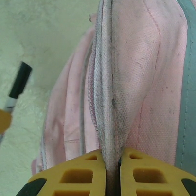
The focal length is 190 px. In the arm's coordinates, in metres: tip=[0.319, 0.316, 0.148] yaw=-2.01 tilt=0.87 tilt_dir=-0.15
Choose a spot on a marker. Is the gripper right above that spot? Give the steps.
Marker: at (16, 88)
Going straight down, the gripper lands at: (154, 158)
Error right in the image ≈ -0.130 m
Error up in the image ≈ 0.070 m
Image right, in the arm's axes = (cos(yaw), sin(yaw)) = (cos(-2.01), sin(-2.01)) = (-0.425, -0.905)
Image up, in the arm's axes = (-sin(yaw), cos(yaw)) = (0.905, -0.425)
Move = error right × image right + error up × image up = -0.130 × (-0.425, -0.905) + 0.070 × (0.905, -0.425) = (0.119, 0.088) m
Target = tip + move = (0.319, 0.316) + (0.119, 0.088) = (0.438, 0.404) m
Distance to move = √(0.119² + 0.088²) = 0.148 m
Lined up (within 0.02 m)? 0.148 ≥ 0.02, so no
